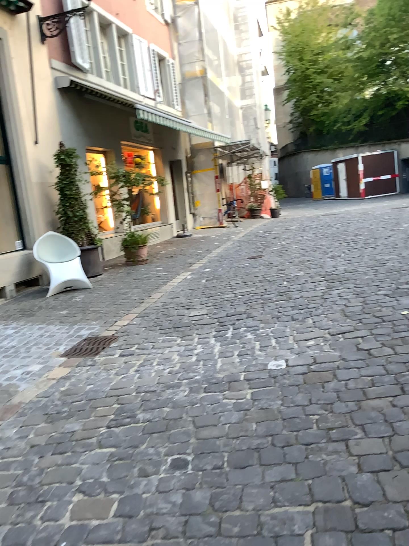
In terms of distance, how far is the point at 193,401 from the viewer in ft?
9.30

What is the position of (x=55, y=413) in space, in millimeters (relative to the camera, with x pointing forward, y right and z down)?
(3025, -991, 980)

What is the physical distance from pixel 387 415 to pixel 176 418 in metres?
1.16

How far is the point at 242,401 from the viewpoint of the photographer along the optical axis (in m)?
2.72

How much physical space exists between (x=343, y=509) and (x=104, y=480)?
113 cm

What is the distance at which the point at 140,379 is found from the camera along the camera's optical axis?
334 centimetres

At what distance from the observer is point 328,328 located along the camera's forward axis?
144 inches

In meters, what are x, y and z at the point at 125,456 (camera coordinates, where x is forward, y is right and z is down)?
(2.37, -0.41, 0.99)

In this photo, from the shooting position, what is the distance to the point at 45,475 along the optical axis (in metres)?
2.34

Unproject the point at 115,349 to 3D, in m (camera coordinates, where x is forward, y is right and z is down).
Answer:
(4.15, -0.81, 0.76)

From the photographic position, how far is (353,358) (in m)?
3.01

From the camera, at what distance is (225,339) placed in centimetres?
393

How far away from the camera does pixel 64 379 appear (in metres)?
3.58

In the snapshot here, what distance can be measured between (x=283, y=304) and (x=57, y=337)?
7.61 ft

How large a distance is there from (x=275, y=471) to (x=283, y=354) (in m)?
1.36

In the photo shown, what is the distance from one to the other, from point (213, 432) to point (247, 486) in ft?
1.59

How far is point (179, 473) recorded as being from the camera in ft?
7.05
